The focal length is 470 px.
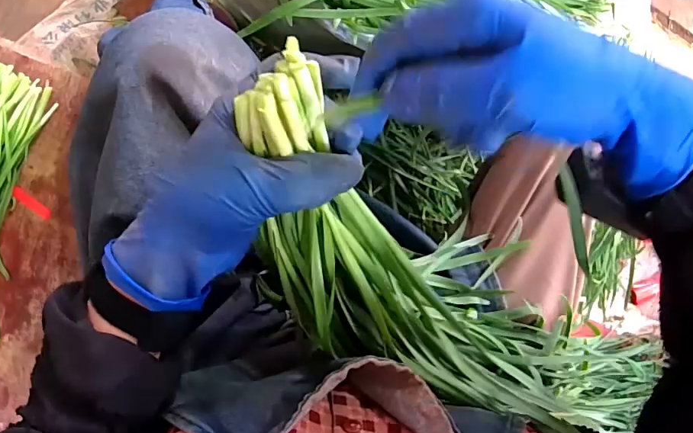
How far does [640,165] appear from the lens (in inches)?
6.71

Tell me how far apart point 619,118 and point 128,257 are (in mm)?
241

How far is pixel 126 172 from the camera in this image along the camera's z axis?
0.996ft

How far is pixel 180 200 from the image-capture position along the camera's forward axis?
8.54 inches

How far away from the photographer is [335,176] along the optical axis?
0.23 m

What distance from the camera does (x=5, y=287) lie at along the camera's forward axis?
1.277 ft

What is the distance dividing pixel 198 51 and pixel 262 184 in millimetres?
163

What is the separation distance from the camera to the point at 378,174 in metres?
0.67

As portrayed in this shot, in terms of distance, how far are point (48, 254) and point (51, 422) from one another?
0.23 meters

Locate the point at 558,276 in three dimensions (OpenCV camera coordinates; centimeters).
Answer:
(19.9, 5.8, 40.4)

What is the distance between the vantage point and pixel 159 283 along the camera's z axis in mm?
226

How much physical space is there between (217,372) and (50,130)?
0.30m

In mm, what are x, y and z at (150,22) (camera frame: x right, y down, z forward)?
(-149, -150, 317)

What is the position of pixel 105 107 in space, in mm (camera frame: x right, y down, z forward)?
(-186, -84, 323)

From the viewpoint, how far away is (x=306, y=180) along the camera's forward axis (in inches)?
8.62

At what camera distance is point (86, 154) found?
1.146 ft
